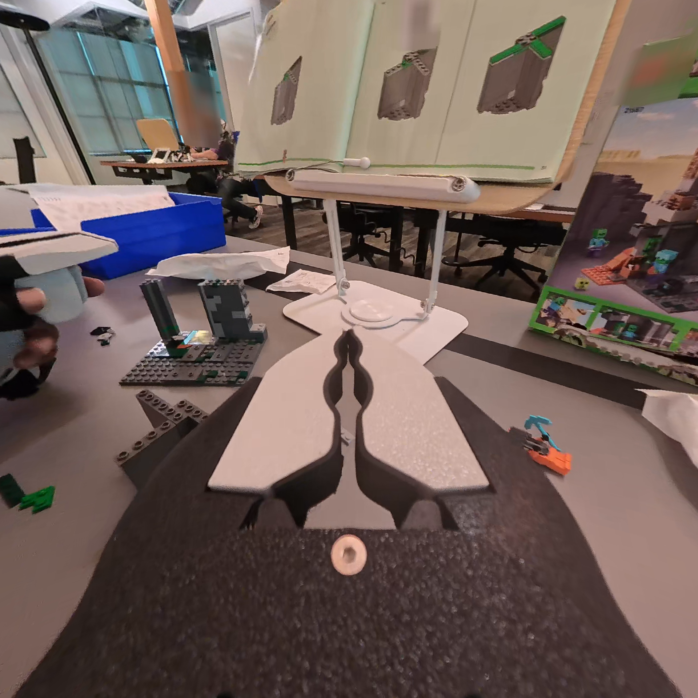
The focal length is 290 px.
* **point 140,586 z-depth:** 4.9 centimetres.
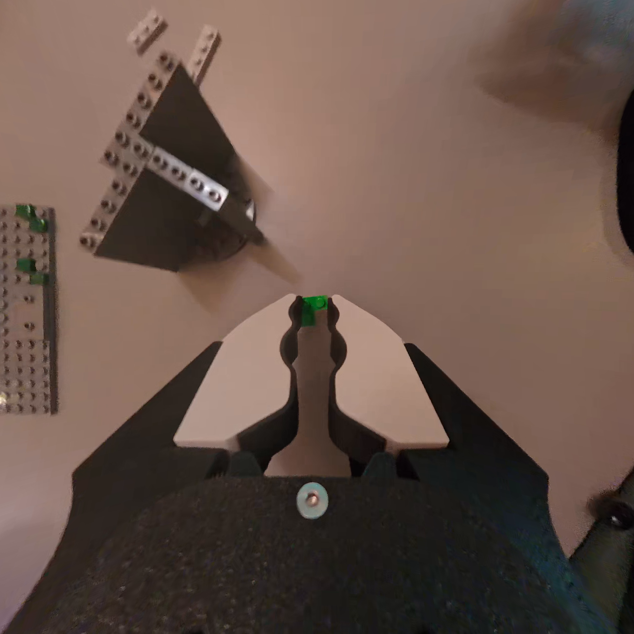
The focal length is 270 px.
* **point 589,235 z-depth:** 15.4 centimetres.
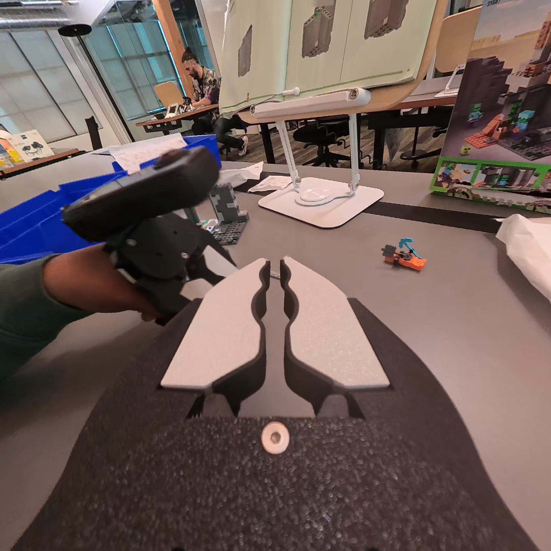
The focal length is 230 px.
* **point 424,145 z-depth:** 261.6 centimetres.
